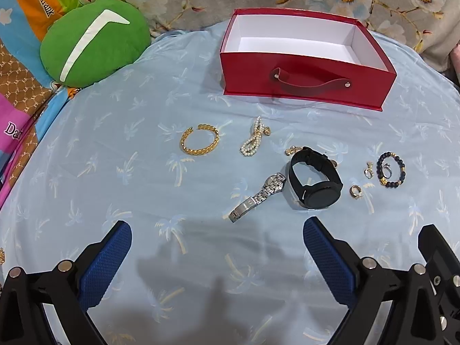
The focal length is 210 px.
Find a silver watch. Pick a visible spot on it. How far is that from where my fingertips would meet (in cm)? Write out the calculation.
Where the fingertips would meet: at (215, 213), depth ≈ 13.1 cm
Silver watch: at (273, 185), depth ≈ 25.4 cm
Ahead = object depth − fingertip depth = 25.4 − 13.1 = 12.3 cm
Right of the fingertips ≈ 7.3 cm
Down from the fingertips ≈ -0.1 cm
Straight-line distance = √(ahead² + right² + down²) = √(12.3² + 7.3² + (-0.1)²) = 14.3 cm
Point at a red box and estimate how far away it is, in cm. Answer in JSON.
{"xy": [273, 56], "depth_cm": 29.9}
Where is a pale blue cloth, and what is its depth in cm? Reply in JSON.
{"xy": [207, 296], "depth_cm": 19.1}
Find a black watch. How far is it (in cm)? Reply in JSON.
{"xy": [317, 196], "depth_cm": 21.3}
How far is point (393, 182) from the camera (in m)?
0.223
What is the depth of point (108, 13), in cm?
47.5
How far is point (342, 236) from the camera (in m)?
0.206
